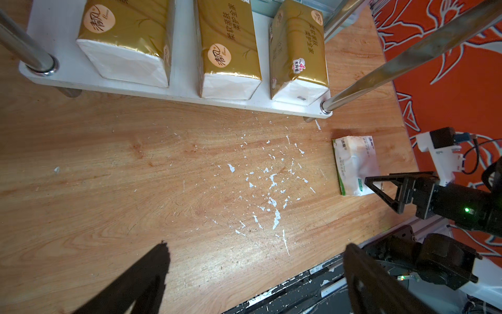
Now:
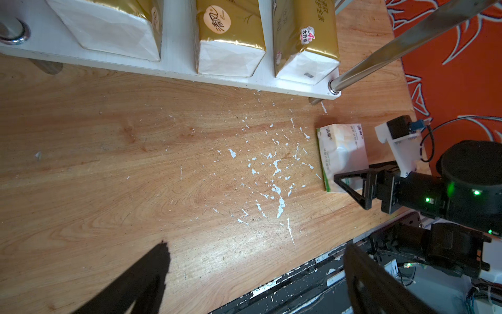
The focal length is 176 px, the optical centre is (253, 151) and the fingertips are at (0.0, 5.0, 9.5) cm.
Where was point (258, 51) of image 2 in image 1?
[255, 80]
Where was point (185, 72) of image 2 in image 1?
[190, 96]
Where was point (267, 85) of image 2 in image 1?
[263, 106]
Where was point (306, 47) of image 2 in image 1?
[297, 76]
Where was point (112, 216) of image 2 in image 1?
[119, 226]
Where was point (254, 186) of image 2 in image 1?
[251, 199]
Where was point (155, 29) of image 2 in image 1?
[165, 62]
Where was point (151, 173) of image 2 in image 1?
[156, 186]
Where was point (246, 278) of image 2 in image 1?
[243, 287]
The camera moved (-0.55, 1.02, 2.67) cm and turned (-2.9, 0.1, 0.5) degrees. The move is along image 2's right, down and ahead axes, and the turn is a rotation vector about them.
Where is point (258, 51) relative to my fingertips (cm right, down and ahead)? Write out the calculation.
In image 1: (255, 80)
Lens distortion: small
With the camera's turn undone = (255, 80) rotated by (2.9, -0.1, -0.5) degrees = (254, 69)
Shift in y = 69 − 51 = 18 px
Pixels from centre = 69 − 151 = -82 px
Depth = (focal length × move down − pixels from centre × move ahead) / shift = (176 × 1.02 − (-82) × 2.67) / 18 = (179.52 − (-218.94)) / 18 = 398.46 / 18 = 22.1 cm
Right of the camera ≈ 0.7 cm
Down from the camera ≈ -11.7 cm
From the fingertips = (right, down, depth) − fingertips = (0.7, -11.7, 22.1) − (0.0, 5.0, 9.5) = (0.7, -16.7, 12.6) cm
Would the fingertips close on that exact spot? no
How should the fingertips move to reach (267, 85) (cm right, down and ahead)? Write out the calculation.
In image 1: (263, 106)
Lens distortion: small
With the camera's turn undone = (263, 106) rotated by (2.9, -0.1, -0.5) degrees = (262, 96)
Shift in y = 96 − 85 = 11 px
Pixels from centre = 96 − 151 = -55 px
Depth = (focal length × move down − pixels from centre × move ahead) / shift = (176 × 1.02 − (-55) × 2.67) / 11 = (179.52 − (-146.85)) / 11 = 326.37 / 11 = 29.7 cm
Right of the camera ≈ 2.3 cm
Down from the camera ≈ -10.5 cm
From the fingertips = (right, down, depth) − fingertips = (2.3, -10.5, 29.7) − (0.0, 5.0, 9.5) = (2.3, -15.5, 20.2) cm
Would the fingertips close on that exact spot? no
